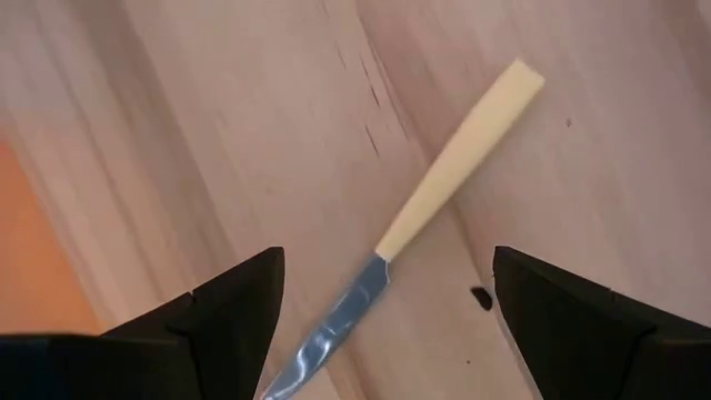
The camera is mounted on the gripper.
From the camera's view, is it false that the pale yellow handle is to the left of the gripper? yes
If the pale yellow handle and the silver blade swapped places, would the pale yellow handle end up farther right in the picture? no
